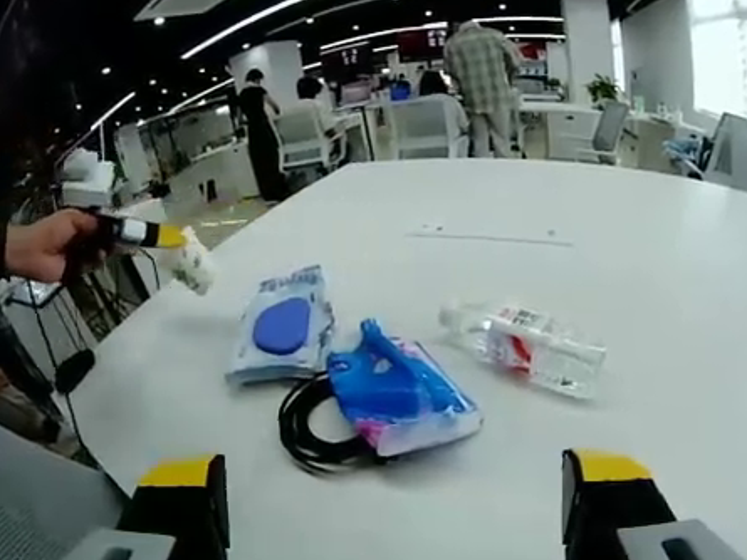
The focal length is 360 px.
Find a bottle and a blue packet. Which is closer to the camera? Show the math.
Bottle: pixel (517, 339), depth ≈ 29.7 cm
Blue packet: pixel (287, 322), depth ≈ 42.4 cm
Compare the depths: 29.7 < 42.4
Closer: bottle
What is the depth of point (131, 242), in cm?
32.1
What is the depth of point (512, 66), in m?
2.001
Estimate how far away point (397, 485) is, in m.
0.245
